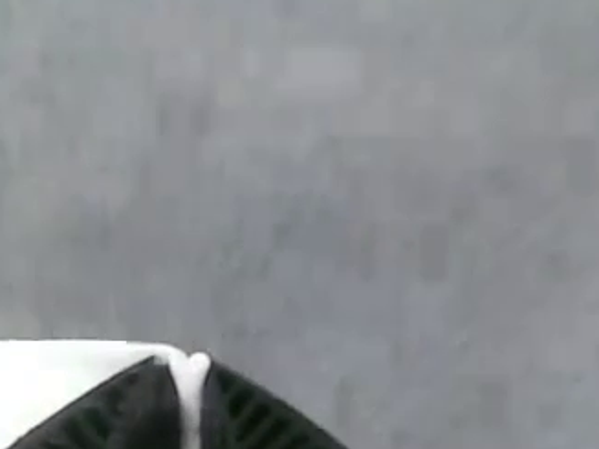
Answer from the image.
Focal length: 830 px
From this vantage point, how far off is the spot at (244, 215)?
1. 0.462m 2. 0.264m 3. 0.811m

2

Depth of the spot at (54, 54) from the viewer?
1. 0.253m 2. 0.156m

1

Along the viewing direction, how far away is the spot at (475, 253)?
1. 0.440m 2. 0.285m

2

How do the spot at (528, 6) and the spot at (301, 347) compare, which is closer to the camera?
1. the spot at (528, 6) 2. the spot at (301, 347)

2

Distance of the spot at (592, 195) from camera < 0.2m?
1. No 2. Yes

1

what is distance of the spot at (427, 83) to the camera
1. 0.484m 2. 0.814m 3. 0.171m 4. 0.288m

4

